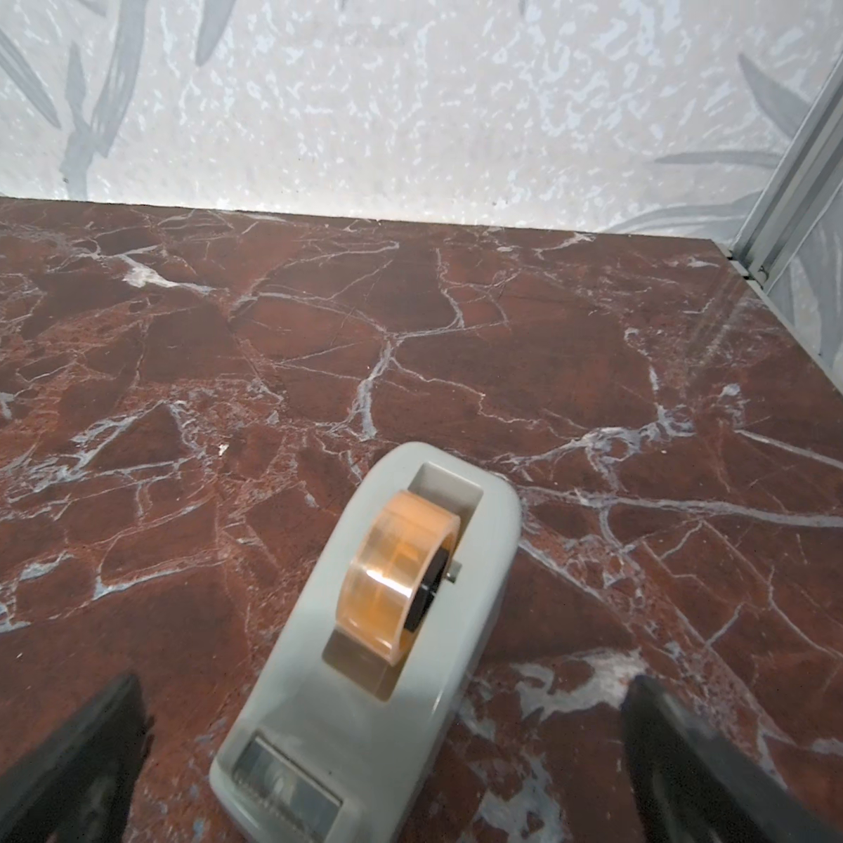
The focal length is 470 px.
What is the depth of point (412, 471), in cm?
16.3
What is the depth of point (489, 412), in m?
0.253
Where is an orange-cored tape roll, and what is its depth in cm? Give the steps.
Position in the image: (415, 528)
Edge pixels: (354, 557), (419, 586)
Span in pixels = sqrt((419 - 354)^2 + (586 - 557)^2) = 71 px
True span: about 2.0 cm
Depth = focal length * true span / span in pixels = 470 * 2.0 / 71 = 13.2 cm
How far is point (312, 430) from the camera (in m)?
0.241
